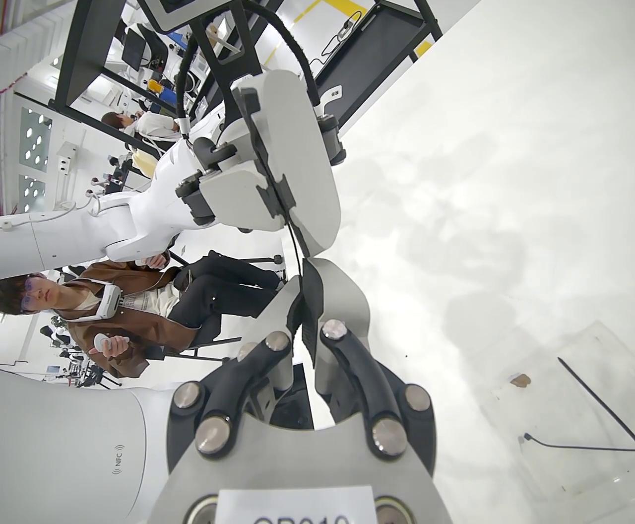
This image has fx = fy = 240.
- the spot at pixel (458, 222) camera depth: 9.9 inches
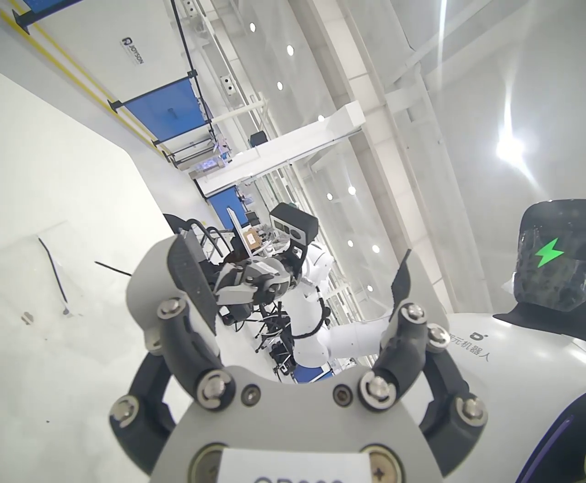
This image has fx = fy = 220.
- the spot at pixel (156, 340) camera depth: 2.9 inches
